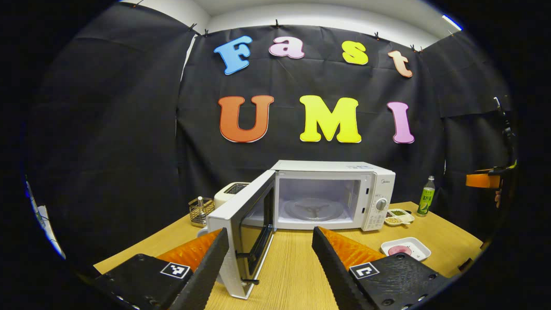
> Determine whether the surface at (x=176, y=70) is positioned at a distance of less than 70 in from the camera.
Yes.
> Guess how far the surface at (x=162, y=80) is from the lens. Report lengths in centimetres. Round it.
73 cm.
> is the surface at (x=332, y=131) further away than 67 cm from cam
Yes.
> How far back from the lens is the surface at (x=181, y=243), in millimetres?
387 mm.
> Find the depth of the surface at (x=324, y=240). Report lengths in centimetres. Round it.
12 cm.
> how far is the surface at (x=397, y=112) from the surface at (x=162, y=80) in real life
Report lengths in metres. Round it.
1.45 m.
